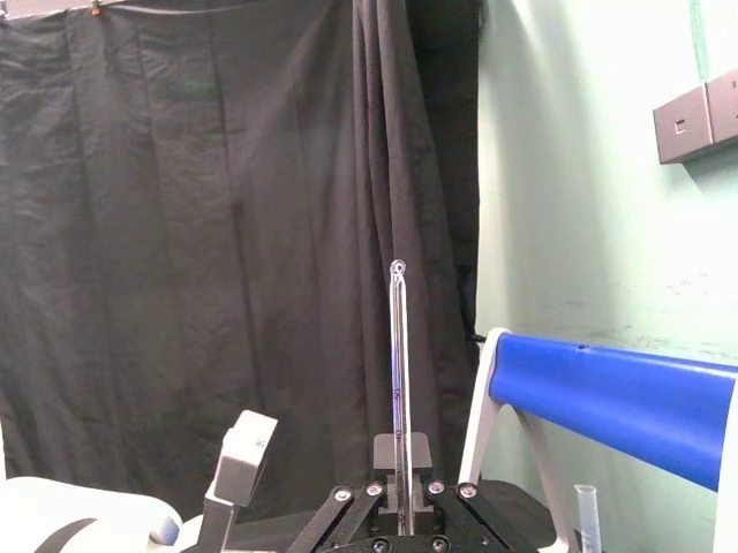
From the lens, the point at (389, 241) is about 970 millimeters away.
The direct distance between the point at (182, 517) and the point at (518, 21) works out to 1490 millimeters.
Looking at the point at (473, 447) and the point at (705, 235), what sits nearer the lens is the point at (473, 447).
